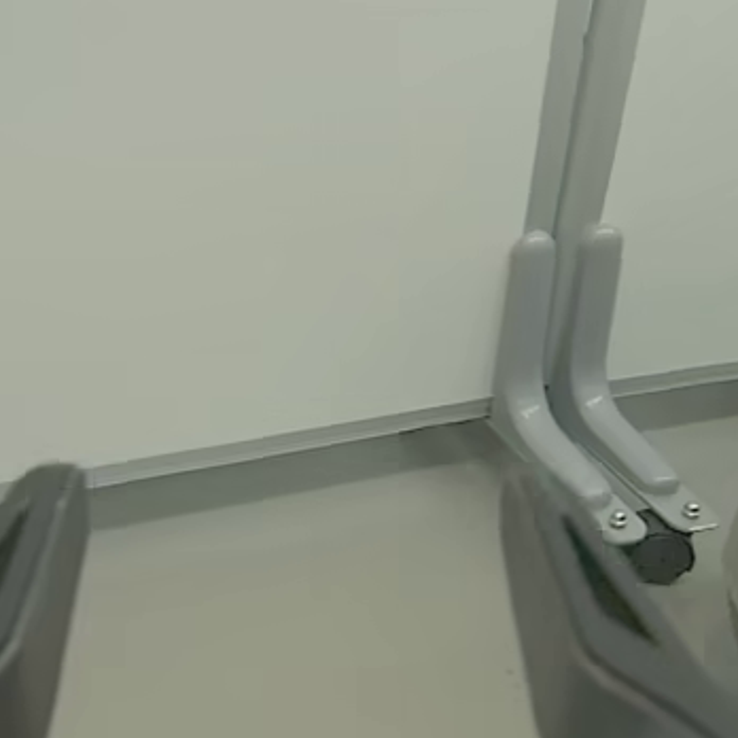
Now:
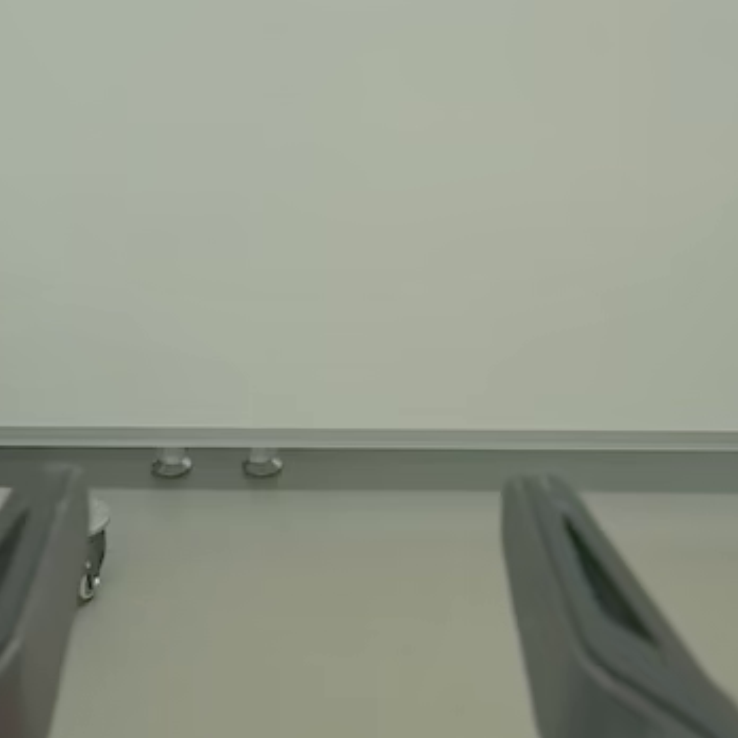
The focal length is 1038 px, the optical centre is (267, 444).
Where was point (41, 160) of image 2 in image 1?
out of view
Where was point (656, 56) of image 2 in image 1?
[178, 46]
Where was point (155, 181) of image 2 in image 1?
out of view
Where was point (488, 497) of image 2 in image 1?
[103, 535]
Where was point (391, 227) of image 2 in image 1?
out of view
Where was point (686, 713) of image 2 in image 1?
on the gripper
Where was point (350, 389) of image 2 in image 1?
out of view
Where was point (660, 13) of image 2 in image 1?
out of view
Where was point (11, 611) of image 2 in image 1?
on the gripper
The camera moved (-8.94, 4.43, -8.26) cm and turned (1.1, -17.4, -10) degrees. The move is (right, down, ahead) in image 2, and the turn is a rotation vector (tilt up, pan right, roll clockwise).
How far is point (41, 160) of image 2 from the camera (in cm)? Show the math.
In image 1: out of view, so can't triangulate
Estimated depth ≈ 79.7 cm
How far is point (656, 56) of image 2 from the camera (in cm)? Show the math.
In image 1: (178, 46)
Lens distortion: small
Without the rotation = (178, 46) rotated by (-1.1, 17.4, 10) degrees = (567, 75)
Shift in x = 567 - 656 = -89 px
Pixels from centre = 567 - 267 = 300 px
Depth = (focal length × move right - pixels from centre × move ahead) / shift = (1038 × (-8.94) - 300 × (-8.26)) / (-89) = (-9279.72 - (-2478)) / (-89) = -6801.72 / (-89) = 76.4 cm
